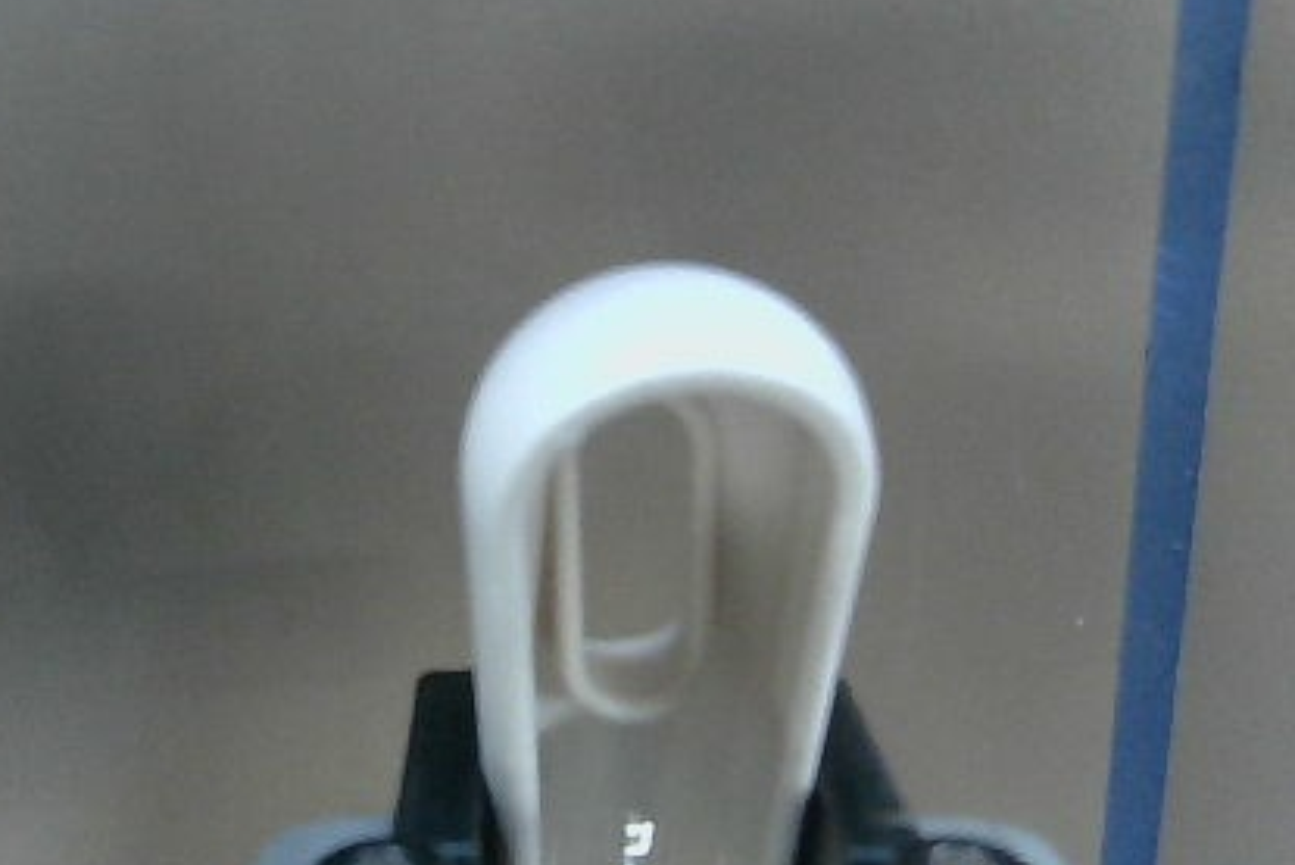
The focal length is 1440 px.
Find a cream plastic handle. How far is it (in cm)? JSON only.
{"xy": [650, 760], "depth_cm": 15.4}
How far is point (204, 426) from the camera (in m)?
0.21
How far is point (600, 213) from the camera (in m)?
0.20
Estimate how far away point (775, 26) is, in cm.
19.8
